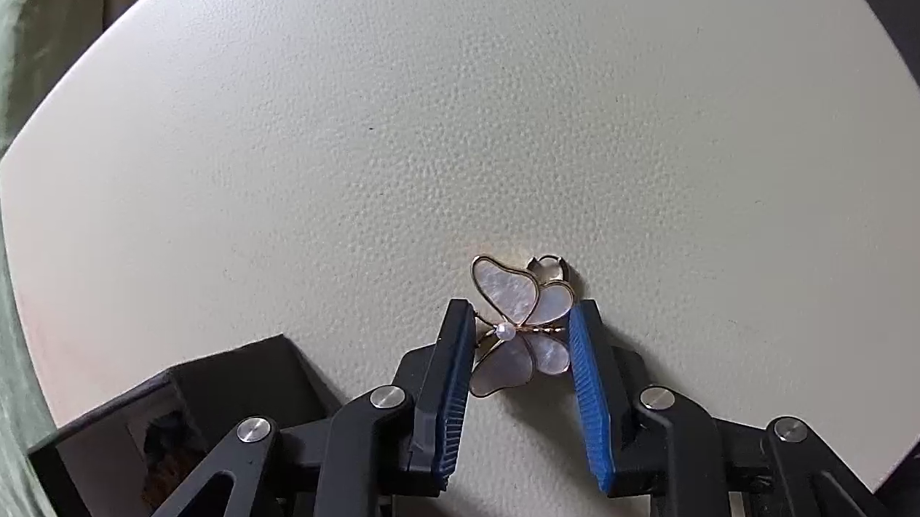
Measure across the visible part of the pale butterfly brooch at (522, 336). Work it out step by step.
Physical span ≈ 3.4 cm
Opposite edges: (522, 384), (523, 269)
Apparent span = √((523 − 522)² + (384 − 269)²) = 115 px
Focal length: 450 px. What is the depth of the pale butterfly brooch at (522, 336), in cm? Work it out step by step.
Depth = focal length × physical span ÷ apparent span = 450 × 3.4 ÷ 115 = 13.3 cm
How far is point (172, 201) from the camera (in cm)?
12.7
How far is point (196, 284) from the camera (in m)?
0.12
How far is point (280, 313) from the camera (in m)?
0.12
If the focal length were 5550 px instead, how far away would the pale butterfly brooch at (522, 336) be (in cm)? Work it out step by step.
Depth = focal length × physical span ÷ apparent span = 5550 × 3.4 ÷ 115 = 164.1 cm
